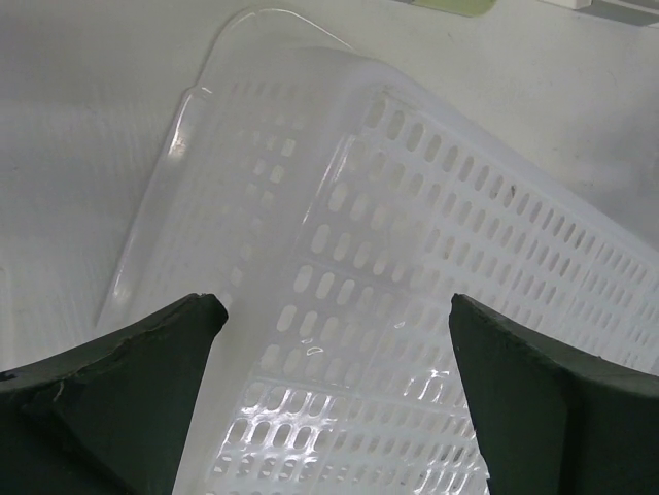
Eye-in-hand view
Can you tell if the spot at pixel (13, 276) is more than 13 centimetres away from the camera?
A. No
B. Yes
B.
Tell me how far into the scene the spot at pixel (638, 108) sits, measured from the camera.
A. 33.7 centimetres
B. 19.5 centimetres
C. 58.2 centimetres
A.
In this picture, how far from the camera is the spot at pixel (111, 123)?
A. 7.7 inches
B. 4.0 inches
A.
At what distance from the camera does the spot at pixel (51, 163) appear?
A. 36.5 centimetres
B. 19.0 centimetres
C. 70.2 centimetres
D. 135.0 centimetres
B.
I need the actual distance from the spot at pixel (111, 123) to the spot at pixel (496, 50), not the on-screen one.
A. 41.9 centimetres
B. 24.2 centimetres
B.
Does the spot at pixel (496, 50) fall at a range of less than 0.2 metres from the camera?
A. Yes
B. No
B.
